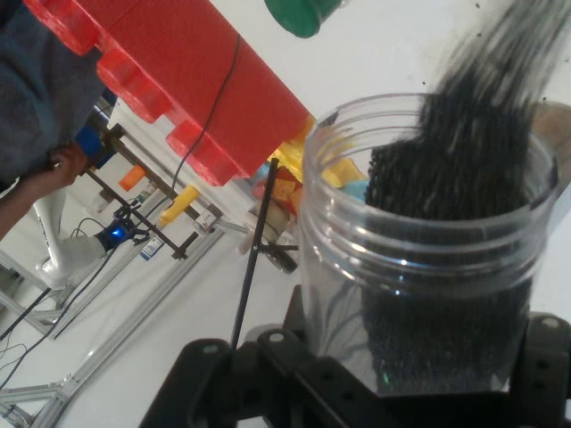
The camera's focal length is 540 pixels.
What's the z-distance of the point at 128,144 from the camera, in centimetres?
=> approximately 216.8 centimetres
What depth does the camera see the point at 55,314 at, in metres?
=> approximately 3.296 metres
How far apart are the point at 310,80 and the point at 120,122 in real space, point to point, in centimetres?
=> approximately 148.3 centimetres
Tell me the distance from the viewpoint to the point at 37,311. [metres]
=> approximately 3.336 metres
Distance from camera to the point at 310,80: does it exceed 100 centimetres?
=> no
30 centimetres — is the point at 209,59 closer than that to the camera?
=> no
